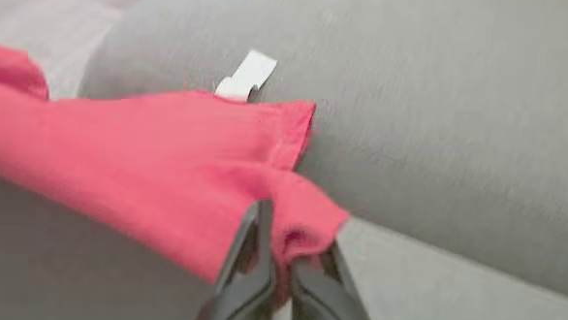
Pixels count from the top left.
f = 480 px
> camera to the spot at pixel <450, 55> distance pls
0.444 m
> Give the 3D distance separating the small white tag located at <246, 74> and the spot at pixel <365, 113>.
0.103 m
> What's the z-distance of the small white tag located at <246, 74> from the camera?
0.397 m
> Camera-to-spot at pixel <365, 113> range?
0.384 m
